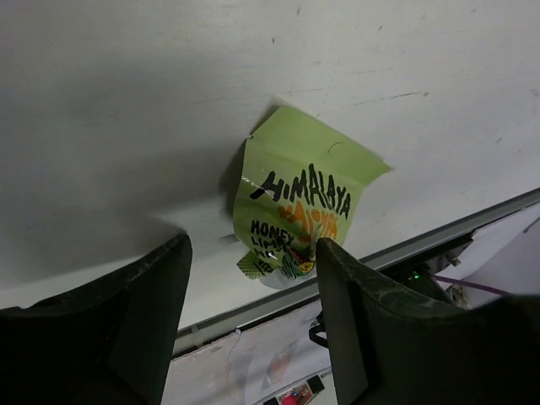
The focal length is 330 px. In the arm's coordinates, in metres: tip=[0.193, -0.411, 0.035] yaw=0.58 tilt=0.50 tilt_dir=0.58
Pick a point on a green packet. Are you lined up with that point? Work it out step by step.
Green packet: pixel (306, 175)
Spot straight below the gripper: (251, 243)
Error right in the image: about 0.031 m
Error up in the image: about 0.023 m
Image right, in the arm's axes = (cos(yaw), sin(yaw)) = (cos(0.58), sin(0.58)) = (0.836, 0.548)
Image up, in the arm's axes = (-sin(yaw), cos(yaw)) = (-0.548, 0.836)
Move = error right * image right + error up * image up = 0.031 * (0.836, 0.548) + 0.023 * (-0.548, 0.836) = (0.013, 0.036) m
New position = tip + move = (0.193, -0.411) + (0.013, 0.036) = (0.206, -0.375) m
Length of the move = sqrt(0.013^2 + 0.036^2) = 0.038 m
Lined up (within 0.02 m)? 0.038 >= 0.02, so no
